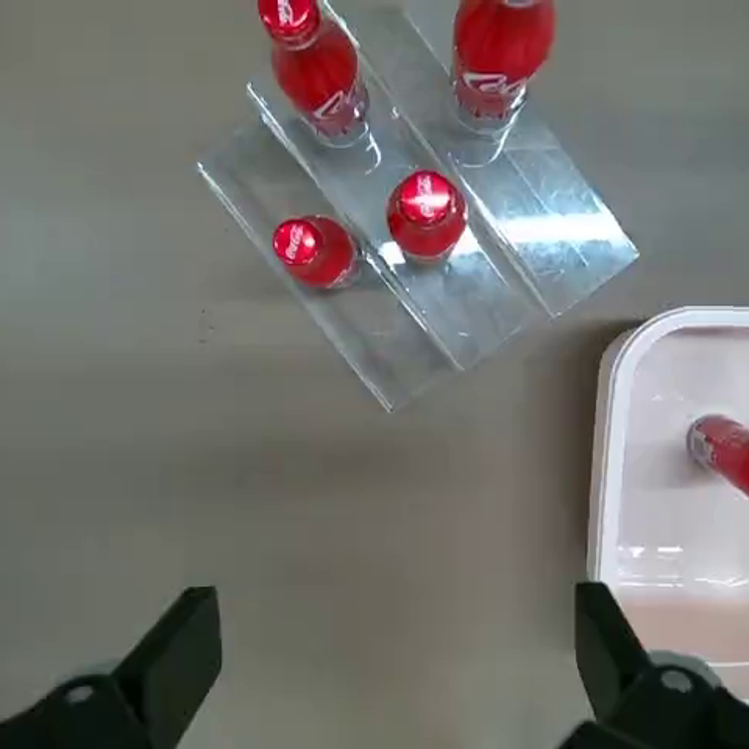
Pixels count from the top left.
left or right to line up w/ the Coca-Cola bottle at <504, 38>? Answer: Going by the photo, right.
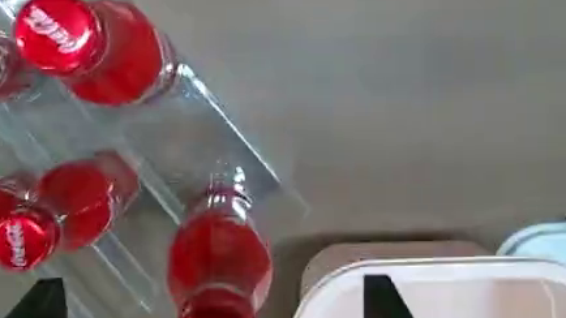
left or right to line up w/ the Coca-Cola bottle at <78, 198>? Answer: Going by the photo, left.
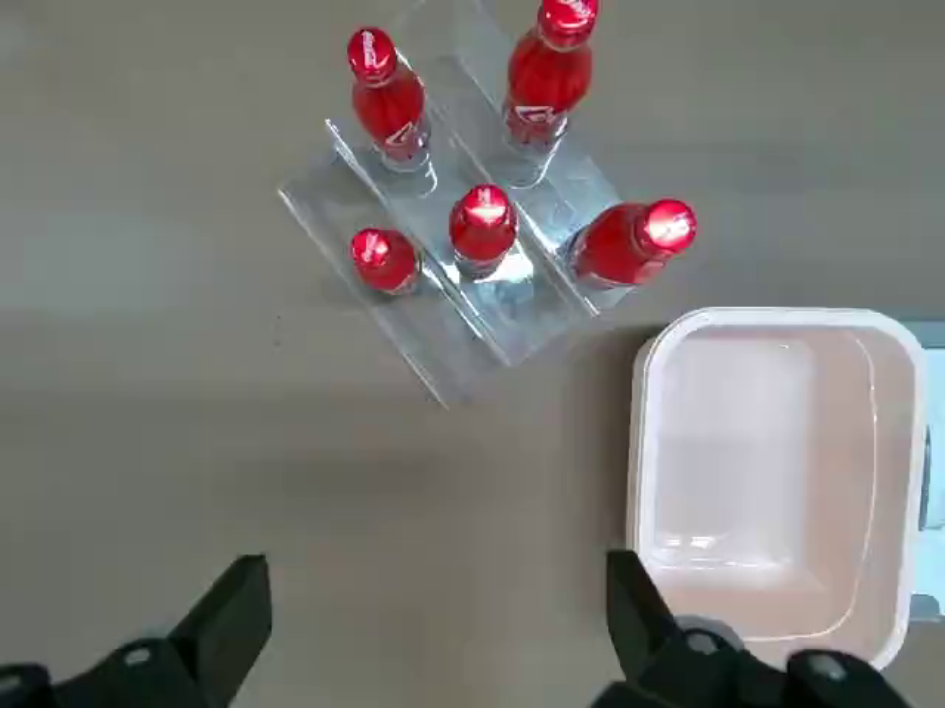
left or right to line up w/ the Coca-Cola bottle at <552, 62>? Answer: Going by the photo, right.
